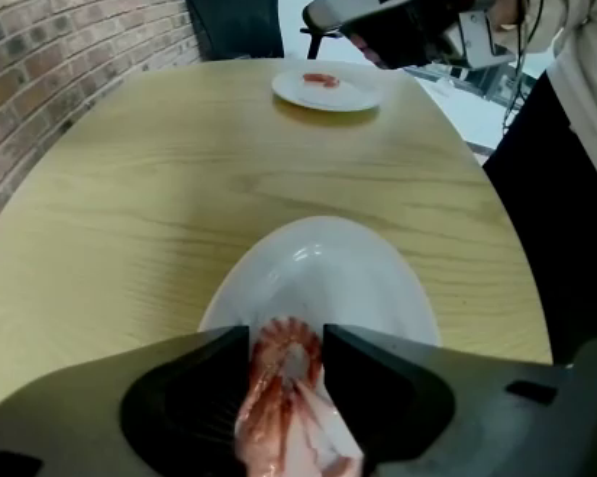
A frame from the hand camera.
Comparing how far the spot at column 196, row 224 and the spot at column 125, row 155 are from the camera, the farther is the spot at column 125, row 155.
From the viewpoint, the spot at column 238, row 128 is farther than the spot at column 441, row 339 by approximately 0.098 metres.
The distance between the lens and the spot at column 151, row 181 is 0.170 metres.
